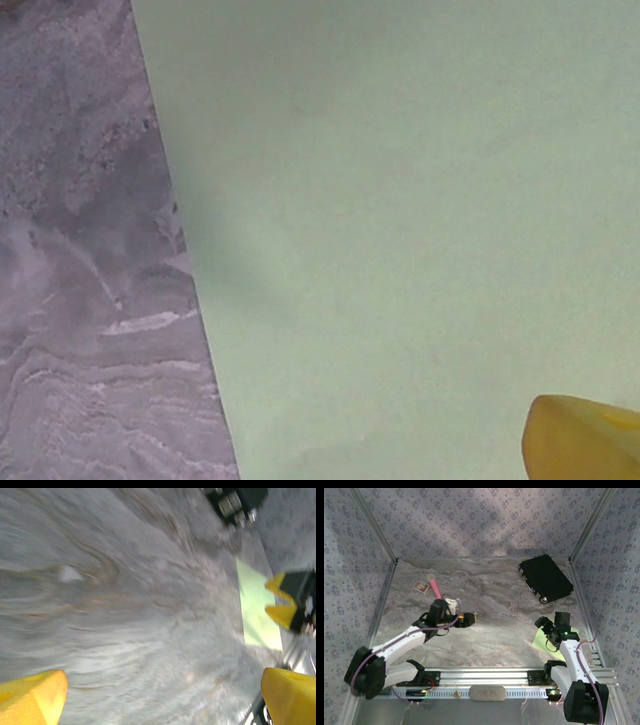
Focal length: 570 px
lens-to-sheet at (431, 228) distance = 11.8 centimeters
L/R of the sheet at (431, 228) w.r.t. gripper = right
